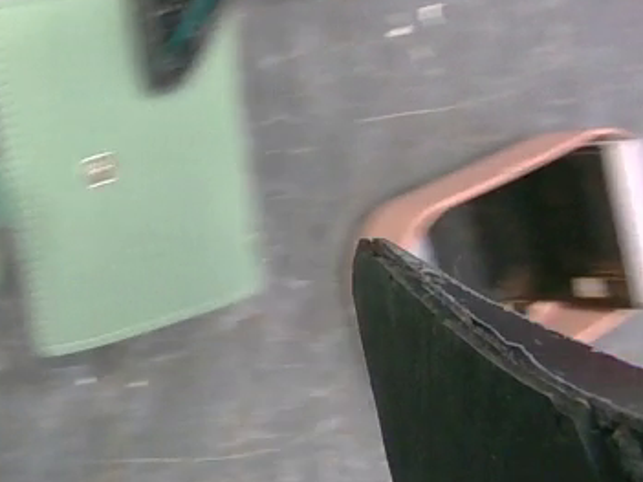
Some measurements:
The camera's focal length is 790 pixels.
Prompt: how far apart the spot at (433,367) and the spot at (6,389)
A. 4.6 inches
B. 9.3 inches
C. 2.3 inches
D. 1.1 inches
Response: B

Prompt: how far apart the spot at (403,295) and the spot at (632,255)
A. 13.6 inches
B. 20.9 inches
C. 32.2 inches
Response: A

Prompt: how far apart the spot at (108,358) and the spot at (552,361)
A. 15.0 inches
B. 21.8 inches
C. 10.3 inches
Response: C

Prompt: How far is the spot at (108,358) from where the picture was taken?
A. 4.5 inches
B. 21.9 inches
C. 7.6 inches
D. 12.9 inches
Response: D

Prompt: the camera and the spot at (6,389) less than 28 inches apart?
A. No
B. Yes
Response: B

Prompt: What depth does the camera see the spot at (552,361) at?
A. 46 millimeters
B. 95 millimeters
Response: B

